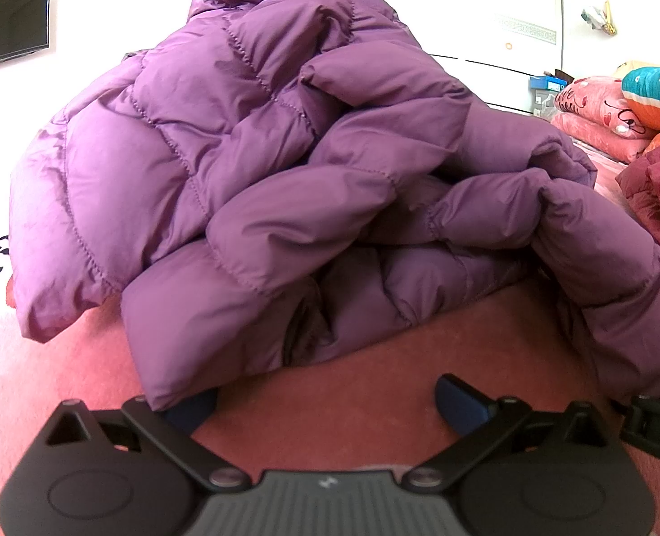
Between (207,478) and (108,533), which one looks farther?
(207,478)

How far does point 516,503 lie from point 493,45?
2.378 meters

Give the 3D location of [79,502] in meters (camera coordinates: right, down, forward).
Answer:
(-0.047, 0.041, 0.037)

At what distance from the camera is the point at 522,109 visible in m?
1.780

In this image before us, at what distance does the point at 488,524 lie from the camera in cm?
4.0

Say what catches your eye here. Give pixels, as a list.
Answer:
- purple puffer jacket (249,174)

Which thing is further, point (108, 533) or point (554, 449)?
point (554, 449)

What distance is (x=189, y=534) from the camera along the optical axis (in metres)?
0.038

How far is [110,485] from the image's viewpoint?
45mm

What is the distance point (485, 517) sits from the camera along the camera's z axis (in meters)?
0.041

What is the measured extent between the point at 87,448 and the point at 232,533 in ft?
0.140

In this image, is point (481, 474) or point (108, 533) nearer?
point (108, 533)

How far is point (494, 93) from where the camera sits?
178.6 centimetres

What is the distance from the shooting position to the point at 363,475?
0.189 ft

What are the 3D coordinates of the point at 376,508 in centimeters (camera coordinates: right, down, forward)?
(0.8, 4.2, 4.8)

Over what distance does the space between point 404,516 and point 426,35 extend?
231.3 centimetres

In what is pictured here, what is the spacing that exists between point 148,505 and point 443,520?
0.173 feet

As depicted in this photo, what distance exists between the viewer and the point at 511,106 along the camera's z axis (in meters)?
1.797
